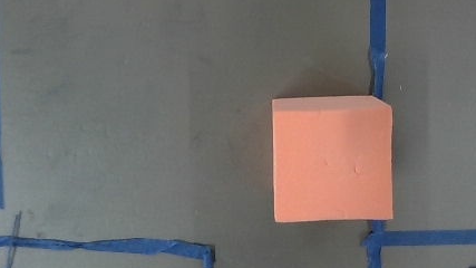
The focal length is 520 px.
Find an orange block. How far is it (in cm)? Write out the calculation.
Location: (330, 141)
Edge pixels: (273, 159), (390, 158)
Apparent span = √((390 - 273)² + (159 - 158)²) = 117 px
Actual span ≈ 6.0 cm
Depth = focal length × actual span / apparent span = 520 × 6.0 / 117 = 26.7 cm
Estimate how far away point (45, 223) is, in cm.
32.2
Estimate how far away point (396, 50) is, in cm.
32.1
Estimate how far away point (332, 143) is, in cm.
26.4
